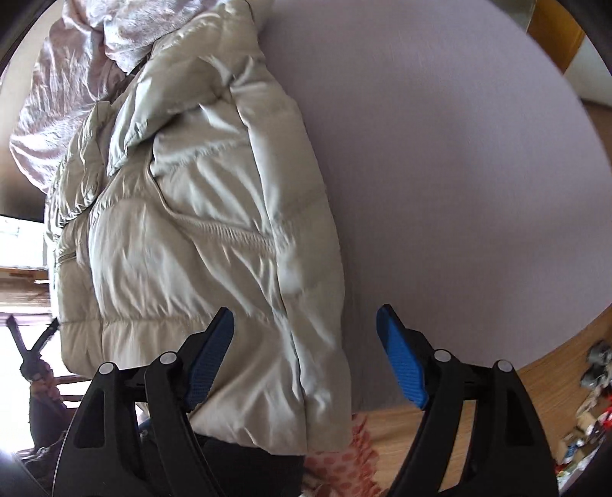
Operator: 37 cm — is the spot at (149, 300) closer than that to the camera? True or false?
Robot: true
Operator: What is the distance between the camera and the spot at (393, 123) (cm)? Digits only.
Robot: 13.1
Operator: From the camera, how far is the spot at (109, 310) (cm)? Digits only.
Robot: 16.3
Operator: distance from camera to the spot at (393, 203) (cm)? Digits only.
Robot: 12.7
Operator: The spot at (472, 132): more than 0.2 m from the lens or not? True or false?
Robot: false
